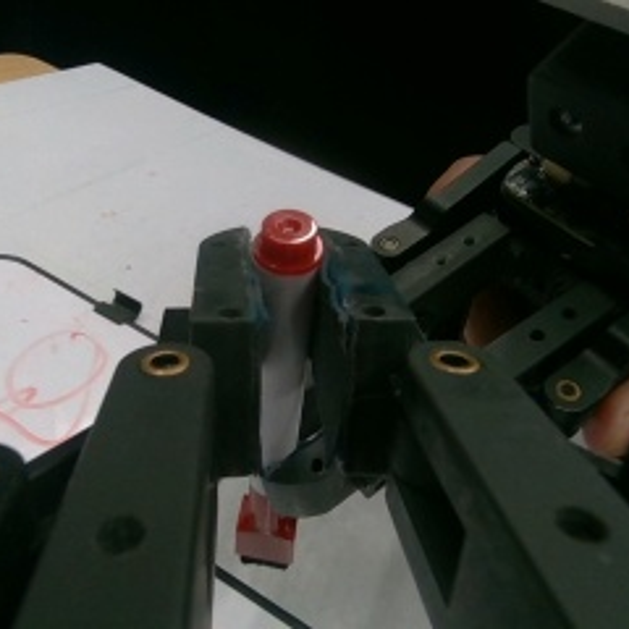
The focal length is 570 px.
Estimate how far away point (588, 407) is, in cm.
12.2
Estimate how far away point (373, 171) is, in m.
0.622
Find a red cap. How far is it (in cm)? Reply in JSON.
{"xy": [289, 242], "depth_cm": 10.1}
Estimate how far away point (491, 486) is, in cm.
5.5
